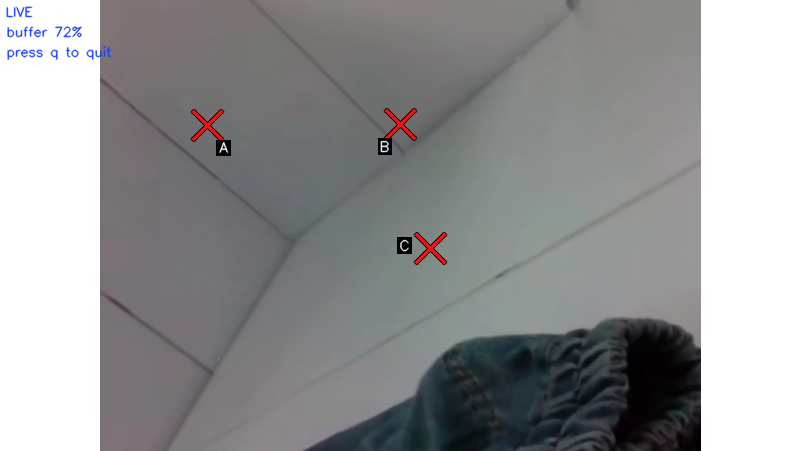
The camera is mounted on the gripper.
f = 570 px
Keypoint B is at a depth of 38.3 in.
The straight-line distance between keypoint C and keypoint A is 25.1 in.
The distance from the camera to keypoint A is 42.8 in.
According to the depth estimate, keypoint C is 25.4 in from the camera.
